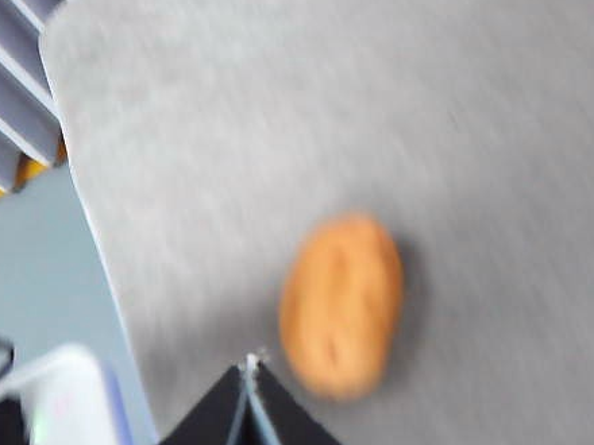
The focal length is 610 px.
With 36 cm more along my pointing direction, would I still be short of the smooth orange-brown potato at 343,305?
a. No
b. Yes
a
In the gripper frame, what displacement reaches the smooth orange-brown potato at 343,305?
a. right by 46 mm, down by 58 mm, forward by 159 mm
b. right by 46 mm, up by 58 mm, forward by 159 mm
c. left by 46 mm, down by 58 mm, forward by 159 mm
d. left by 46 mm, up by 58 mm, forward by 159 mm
a
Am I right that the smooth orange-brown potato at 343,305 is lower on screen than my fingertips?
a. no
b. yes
a
